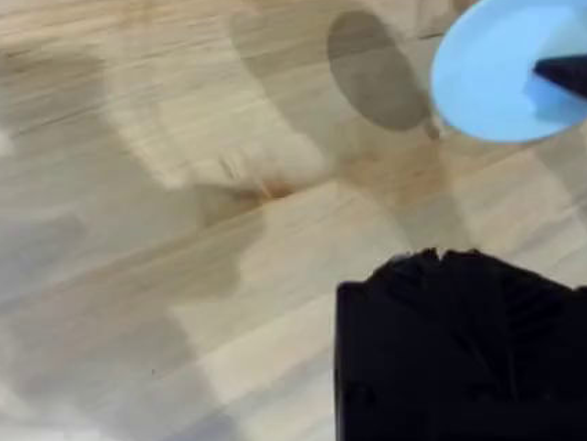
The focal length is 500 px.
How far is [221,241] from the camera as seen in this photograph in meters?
0.372

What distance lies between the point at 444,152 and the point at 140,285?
29.5 centimetres

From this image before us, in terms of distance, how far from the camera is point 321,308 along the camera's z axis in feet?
1.382

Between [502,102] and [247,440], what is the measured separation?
315 mm

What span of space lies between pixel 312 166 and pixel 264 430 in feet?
0.713

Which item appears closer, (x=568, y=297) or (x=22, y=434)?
(x=568, y=297)

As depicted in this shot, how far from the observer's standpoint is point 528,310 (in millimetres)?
153

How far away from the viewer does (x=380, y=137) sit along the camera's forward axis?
0.430 meters

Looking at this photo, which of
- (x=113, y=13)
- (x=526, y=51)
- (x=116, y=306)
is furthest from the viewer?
(x=116, y=306)

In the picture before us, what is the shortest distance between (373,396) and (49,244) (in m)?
0.259

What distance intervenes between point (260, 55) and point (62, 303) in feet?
0.702

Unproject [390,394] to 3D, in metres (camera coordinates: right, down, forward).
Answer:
(0.024, 0.043, 0.124)

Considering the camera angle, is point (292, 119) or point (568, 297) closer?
point (568, 297)

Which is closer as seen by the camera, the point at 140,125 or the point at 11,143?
the point at 11,143

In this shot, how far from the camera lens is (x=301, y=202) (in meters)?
0.400

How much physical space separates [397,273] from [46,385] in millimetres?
262

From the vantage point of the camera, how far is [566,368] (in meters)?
0.128

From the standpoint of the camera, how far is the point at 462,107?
32.4cm

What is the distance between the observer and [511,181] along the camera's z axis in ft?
1.708

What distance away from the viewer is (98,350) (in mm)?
340

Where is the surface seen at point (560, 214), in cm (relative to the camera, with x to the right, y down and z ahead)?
(31.1, -0.6, 56.9)

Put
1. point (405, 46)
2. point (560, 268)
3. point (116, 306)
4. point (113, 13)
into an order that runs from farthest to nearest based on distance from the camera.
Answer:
point (560, 268) → point (405, 46) → point (116, 306) → point (113, 13)

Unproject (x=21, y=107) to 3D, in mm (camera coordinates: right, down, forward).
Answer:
(-157, -65, 302)
